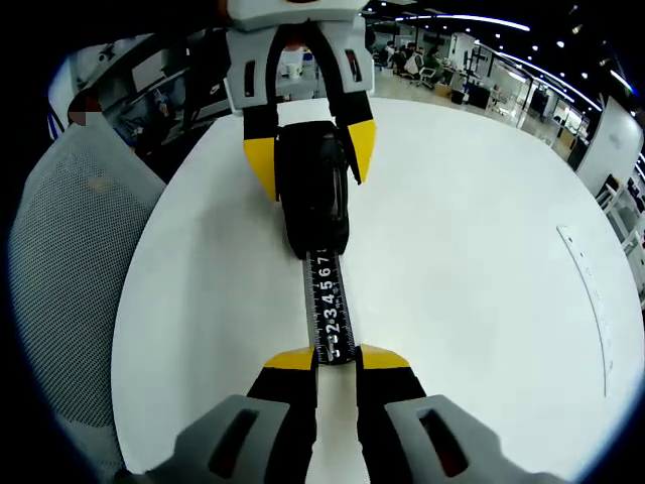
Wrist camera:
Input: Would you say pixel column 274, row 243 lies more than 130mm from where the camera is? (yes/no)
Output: Yes
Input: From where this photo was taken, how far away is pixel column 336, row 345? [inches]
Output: It's about 4.5in away.
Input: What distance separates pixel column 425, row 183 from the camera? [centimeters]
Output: Roughly 22.2cm from the viewpoint.
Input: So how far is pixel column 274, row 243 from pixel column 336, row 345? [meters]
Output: About 0.099m, straight-line.
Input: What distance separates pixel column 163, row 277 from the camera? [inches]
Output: That's 6.1in.
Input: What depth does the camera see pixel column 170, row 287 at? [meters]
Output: About 0.151m.
